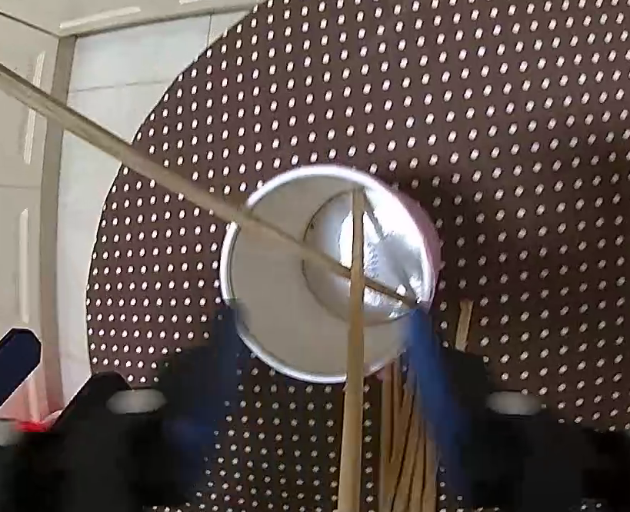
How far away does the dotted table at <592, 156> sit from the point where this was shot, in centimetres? 22.9 cm
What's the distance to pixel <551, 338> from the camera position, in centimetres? 24.4 cm
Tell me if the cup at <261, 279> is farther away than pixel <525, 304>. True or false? False
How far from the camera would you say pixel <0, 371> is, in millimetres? 147 mm
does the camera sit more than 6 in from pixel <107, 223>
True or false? True
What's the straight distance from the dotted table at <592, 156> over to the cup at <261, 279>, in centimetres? 19.2 cm
